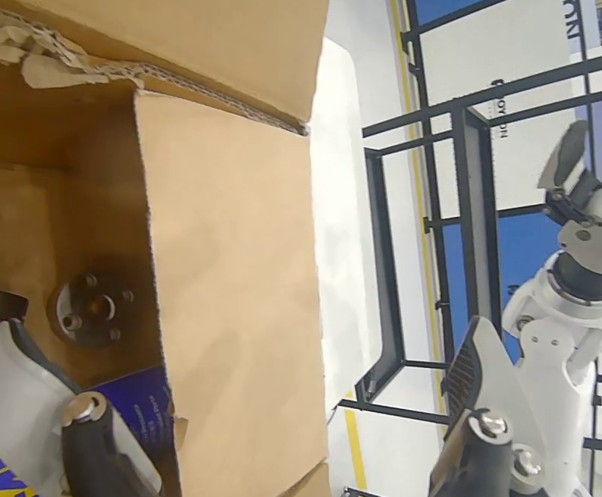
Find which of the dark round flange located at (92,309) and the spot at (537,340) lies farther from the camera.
spot at (537,340)

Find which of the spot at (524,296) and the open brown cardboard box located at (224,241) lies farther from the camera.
spot at (524,296)

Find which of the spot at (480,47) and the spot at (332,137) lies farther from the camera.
spot at (480,47)

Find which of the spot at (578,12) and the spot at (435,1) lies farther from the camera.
spot at (435,1)

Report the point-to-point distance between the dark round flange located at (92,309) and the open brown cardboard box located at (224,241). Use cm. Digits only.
13.9

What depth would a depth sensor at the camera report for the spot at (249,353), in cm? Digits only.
19.9

